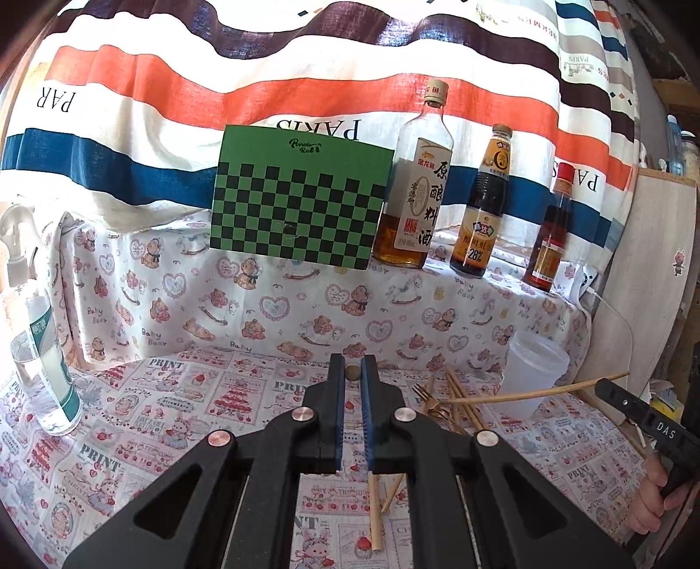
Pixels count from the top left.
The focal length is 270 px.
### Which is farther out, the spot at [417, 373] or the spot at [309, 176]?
the spot at [417, 373]

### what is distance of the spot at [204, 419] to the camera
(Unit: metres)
About 0.22m.

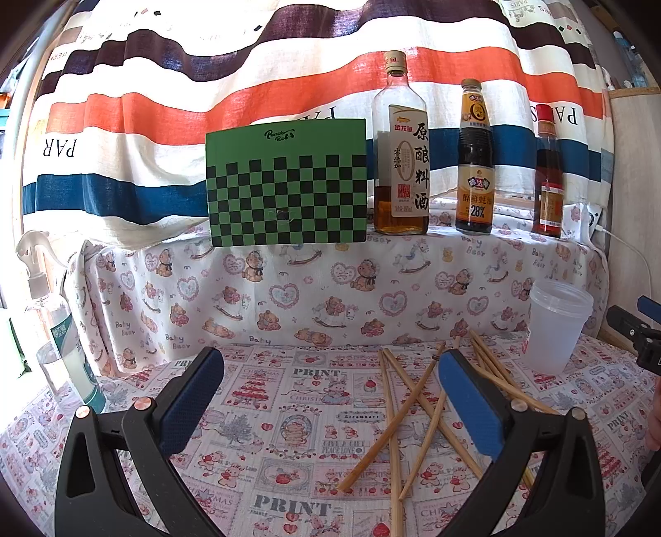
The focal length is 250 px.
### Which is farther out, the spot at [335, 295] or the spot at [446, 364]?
the spot at [335, 295]

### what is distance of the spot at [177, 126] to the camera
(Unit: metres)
About 0.28m.

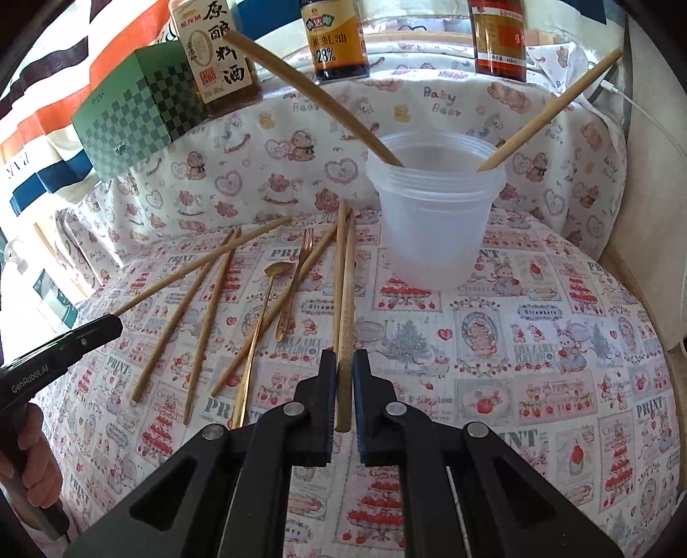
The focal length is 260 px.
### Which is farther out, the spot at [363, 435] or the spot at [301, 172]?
the spot at [301, 172]

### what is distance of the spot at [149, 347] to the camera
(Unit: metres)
About 0.21m.

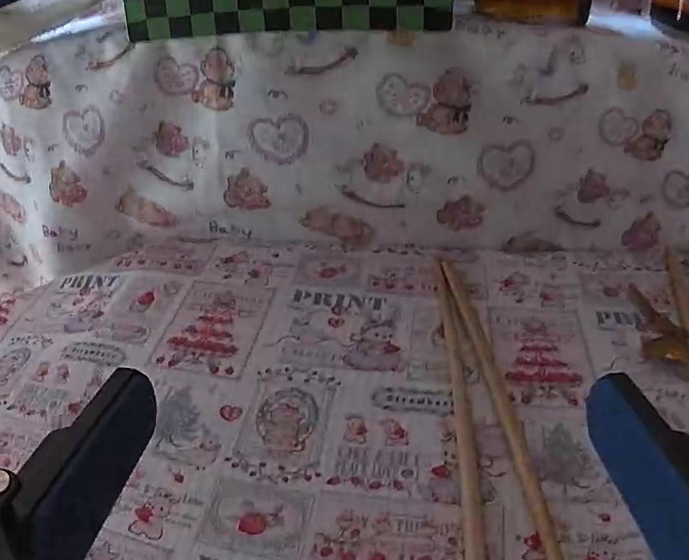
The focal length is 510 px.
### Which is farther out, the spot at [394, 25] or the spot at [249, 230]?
the spot at [249, 230]

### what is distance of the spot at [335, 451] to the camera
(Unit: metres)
About 0.21m.

